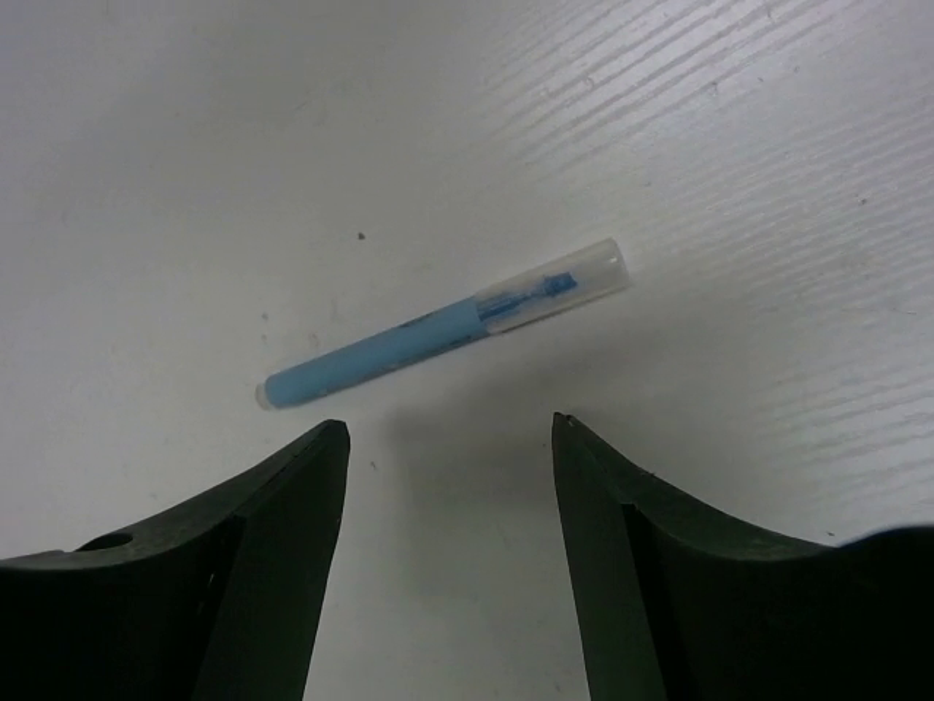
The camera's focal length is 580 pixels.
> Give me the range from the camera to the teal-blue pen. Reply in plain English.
The camera's distance to the teal-blue pen comes out to 152mm.
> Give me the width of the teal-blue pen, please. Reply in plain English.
The width of the teal-blue pen is 12mm.
